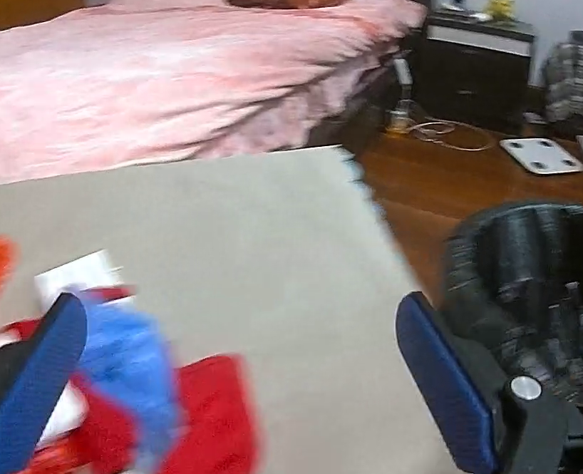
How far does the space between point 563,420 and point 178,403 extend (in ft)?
0.689

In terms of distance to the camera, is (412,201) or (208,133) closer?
(208,133)

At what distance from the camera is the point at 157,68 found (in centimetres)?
80.6

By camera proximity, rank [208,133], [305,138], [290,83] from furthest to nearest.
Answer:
[305,138]
[290,83]
[208,133]

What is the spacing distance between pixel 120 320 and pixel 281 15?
4.585ft

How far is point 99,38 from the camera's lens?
1.183 m

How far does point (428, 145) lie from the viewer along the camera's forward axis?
1683 mm

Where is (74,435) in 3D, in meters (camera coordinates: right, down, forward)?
(-0.114, 0.114, 0.202)

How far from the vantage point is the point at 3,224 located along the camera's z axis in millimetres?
400

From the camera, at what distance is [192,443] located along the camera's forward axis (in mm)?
210

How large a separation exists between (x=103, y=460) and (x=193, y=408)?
0.060 metres

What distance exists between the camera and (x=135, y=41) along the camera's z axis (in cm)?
106.3

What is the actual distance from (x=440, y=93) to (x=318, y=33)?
892 millimetres

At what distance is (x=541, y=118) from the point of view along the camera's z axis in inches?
72.94

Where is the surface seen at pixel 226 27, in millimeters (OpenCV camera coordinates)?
(-185, -625, 1195)

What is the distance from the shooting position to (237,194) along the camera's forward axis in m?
0.449

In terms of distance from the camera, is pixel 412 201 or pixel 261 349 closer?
pixel 261 349

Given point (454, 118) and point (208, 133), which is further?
point (454, 118)

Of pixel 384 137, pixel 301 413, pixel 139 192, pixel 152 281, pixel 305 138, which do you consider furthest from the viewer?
pixel 384 137

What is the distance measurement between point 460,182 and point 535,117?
0.864 metres

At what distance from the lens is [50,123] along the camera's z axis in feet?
1.999

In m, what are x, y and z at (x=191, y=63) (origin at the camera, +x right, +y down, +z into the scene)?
(-0.205, -0.358, 0.843)

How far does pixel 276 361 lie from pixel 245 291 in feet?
0.236
